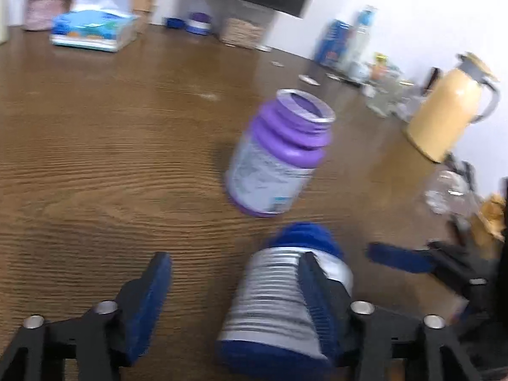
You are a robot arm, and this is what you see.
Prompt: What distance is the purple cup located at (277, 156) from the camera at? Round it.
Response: 7 inches

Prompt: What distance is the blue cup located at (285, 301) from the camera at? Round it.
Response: 5 inches

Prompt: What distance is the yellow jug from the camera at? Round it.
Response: 18 inches

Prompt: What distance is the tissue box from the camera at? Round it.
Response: 13 inches

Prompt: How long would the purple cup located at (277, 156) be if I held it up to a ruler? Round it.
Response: 4 inches

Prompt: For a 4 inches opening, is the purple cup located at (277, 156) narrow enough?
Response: yes

